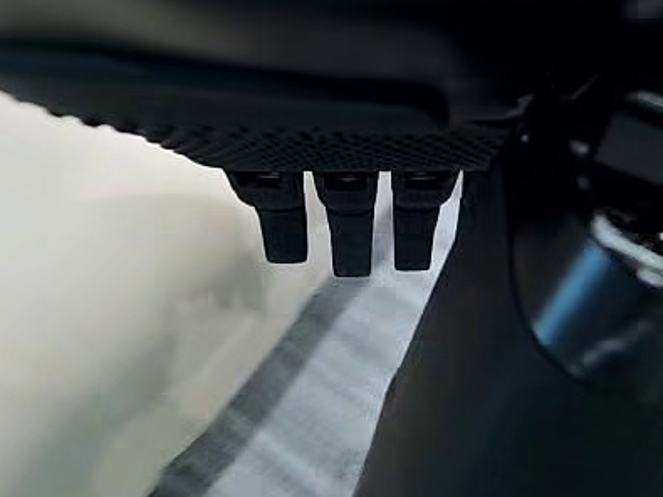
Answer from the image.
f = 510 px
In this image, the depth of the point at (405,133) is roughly 3.0 in.
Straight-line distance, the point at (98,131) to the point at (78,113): 9.8 in.
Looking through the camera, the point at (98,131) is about 11.8 in away.
